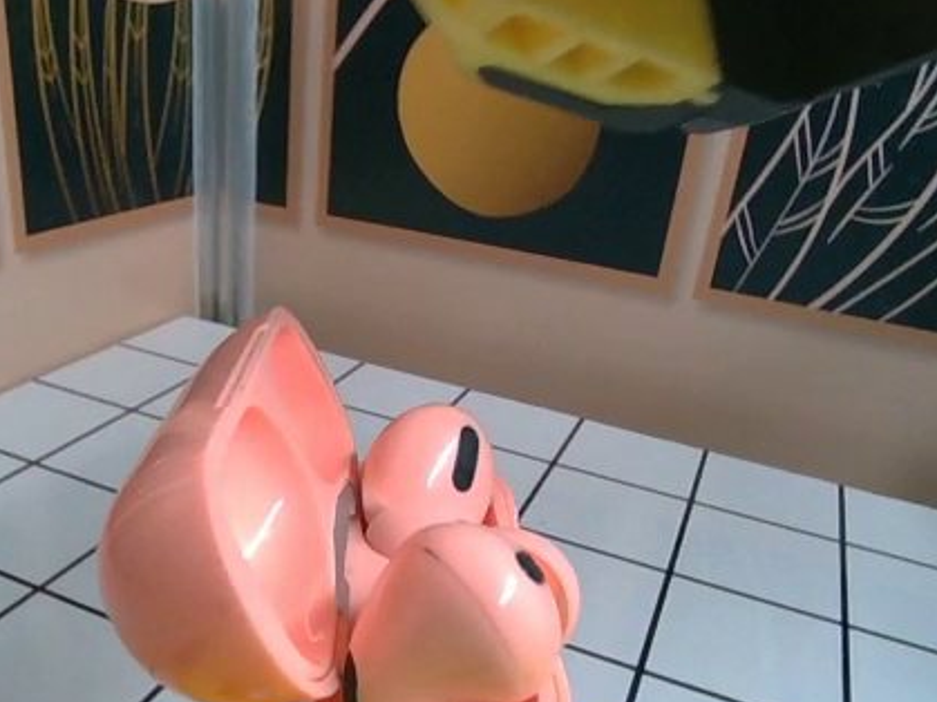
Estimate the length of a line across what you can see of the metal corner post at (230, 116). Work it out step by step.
Actual size ≈ 5.7 cm
Edges: (193, 116), (256, 116)
Size in the image = 256 − 193 = 63 px
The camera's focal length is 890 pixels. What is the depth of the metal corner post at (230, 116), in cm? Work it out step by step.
Depth = focal length × actual size / size in the image = 890 × 5.7 / 63 = 80.5 cm
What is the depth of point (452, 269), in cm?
79.7
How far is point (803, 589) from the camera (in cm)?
53.3
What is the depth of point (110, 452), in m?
0.605
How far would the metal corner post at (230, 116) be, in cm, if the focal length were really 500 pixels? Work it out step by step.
Depth = focal length × actual size / size in the image = 500 × 5.7 / 63 = 45.2 cm
